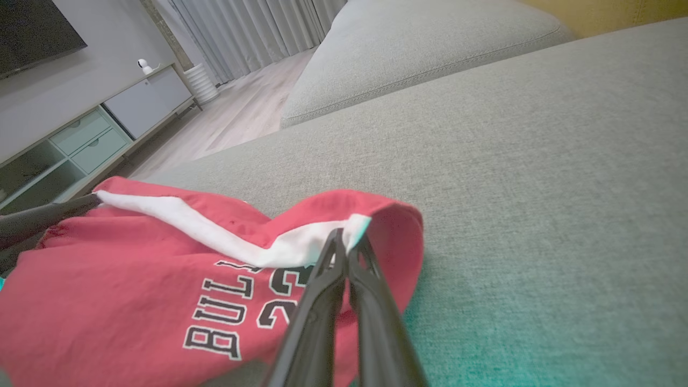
Report the point-to-point distance between pixel (305,115) and pixel (254,74).
[1] 3280mm
[2] 5610mm

[1] 3280mm

Report the point-to-point distance between pixel (56,81) and pixel (555,50).
[1] 6238mm
[2] 28264mm
[3] 13278mm
[4] 2931mm

[4] 2931mm

Report the point-to-point distance between pixel (85,238) and pixel (207,70).
[1] 4090mm
[2] 2389mm

[1] 4090mm

which of pixel (305,115) and pixel (85,238) does the camera see from farther away
[1] pixel (85,238)
[2] pixel (305,115)

[2] pixel (305,115)

distance camera pixel (207,70)
[1] 5034mm
[2] 3407mm

[2] 3407mm

camera to pixel (56,81) distance pls
[1] 6122mm
[2] 4085mm
[3] 1819mm
[4] 2726mm

[3] 1819mm

